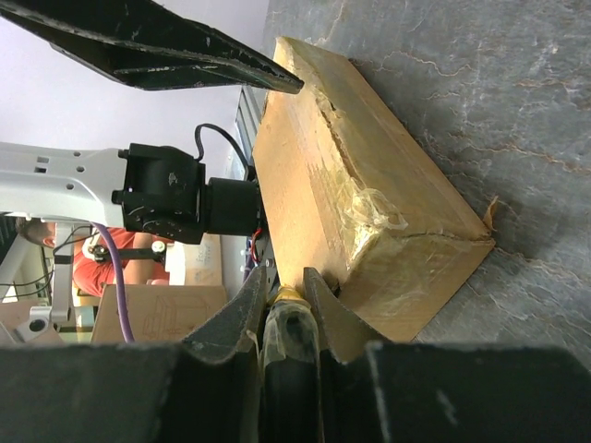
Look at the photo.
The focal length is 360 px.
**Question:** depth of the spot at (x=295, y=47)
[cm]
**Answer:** 22.0 cm.

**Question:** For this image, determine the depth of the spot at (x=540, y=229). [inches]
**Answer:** 4.5 in.

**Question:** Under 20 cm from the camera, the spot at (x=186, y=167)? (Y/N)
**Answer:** N.

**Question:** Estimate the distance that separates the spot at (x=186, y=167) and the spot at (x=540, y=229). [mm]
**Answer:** 306 mm.

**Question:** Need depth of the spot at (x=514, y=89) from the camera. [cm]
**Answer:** 12.7 cm.

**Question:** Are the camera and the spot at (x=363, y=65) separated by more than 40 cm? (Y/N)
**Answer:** N.

